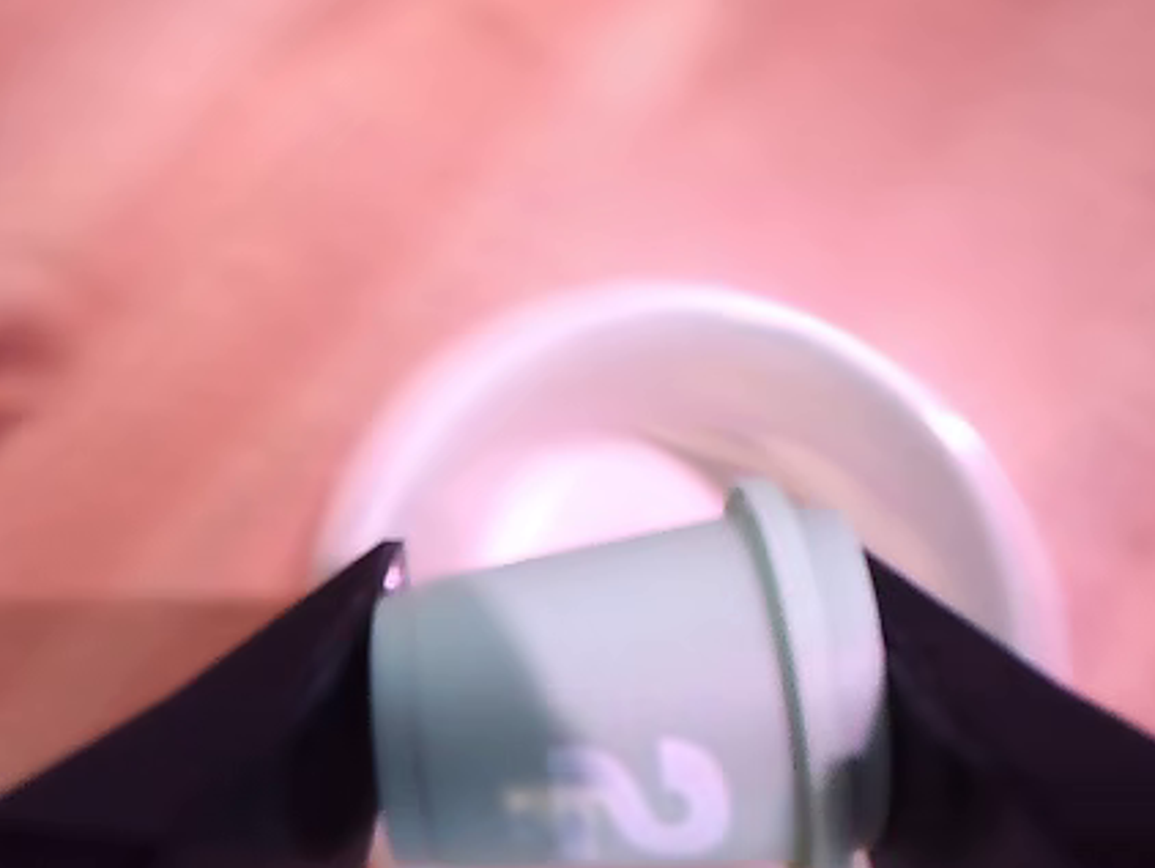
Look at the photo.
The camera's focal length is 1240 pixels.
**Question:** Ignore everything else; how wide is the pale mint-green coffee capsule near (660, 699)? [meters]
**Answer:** 0.027

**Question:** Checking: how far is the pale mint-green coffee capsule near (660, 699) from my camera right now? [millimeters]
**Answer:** 100

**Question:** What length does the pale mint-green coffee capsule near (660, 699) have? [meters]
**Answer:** 0.042

